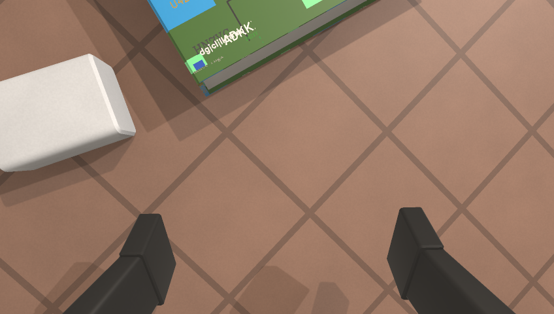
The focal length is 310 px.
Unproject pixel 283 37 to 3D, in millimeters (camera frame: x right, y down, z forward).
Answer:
(3, -50, 130)

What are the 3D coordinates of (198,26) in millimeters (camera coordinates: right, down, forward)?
(-30, -49, 117)

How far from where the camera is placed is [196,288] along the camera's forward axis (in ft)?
0.471

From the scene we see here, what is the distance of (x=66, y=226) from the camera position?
5.43 inches

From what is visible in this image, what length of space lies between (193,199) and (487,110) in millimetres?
152

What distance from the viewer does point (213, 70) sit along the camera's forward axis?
11.8 centimetres

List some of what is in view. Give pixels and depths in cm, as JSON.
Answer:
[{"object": "charger", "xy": [61, 113], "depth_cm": 11.8}]

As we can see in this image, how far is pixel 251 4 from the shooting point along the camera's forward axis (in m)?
0.119

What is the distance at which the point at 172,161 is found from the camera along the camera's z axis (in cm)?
14.2

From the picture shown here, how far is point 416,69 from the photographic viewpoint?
0.153m

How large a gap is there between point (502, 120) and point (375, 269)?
9.9 cm

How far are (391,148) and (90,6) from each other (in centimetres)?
15.3

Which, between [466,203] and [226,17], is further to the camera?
[466,203]

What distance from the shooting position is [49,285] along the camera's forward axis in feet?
0.451

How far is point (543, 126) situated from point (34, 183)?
24.6 centimetres

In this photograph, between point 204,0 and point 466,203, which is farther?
point 466,203

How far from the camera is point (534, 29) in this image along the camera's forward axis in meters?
0.159
